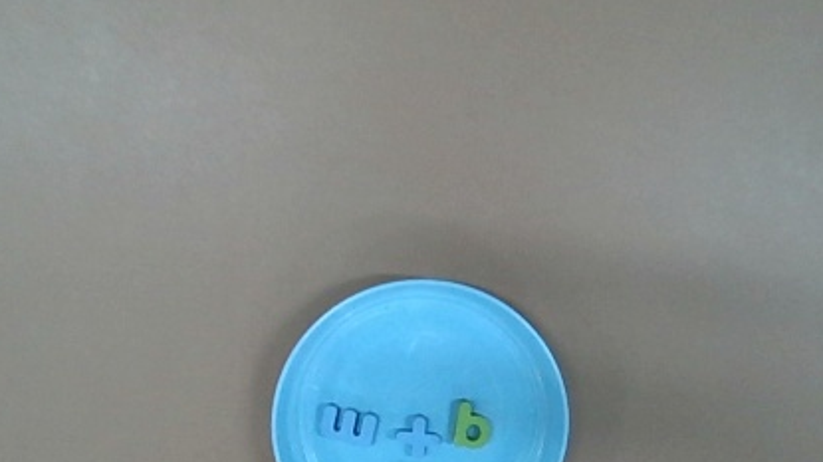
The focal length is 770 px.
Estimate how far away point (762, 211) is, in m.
0.536
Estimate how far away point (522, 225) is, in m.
0.531
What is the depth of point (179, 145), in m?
0.516
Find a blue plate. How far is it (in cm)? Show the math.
Location: (421, 407)
Edge pixels: (274, 423), (568, 423)
Size in the image = 568 − 274 = 294 px
Physical size ≈ 19.8 cm
Distance = focal length × physical size / size in the image = 770 × 19.8 / 294 = 51.9 cm
